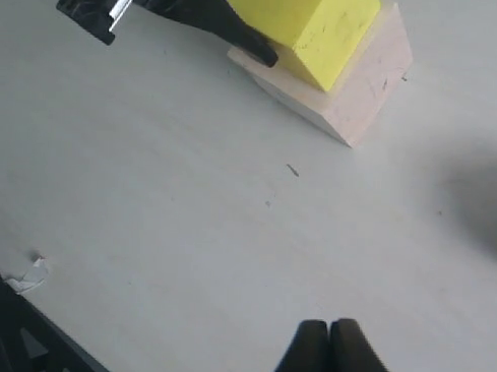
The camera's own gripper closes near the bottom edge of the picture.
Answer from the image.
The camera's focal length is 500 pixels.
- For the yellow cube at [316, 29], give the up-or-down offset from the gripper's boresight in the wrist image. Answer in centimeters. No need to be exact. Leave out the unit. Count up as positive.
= +7
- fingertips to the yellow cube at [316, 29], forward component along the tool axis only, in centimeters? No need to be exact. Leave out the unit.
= 17
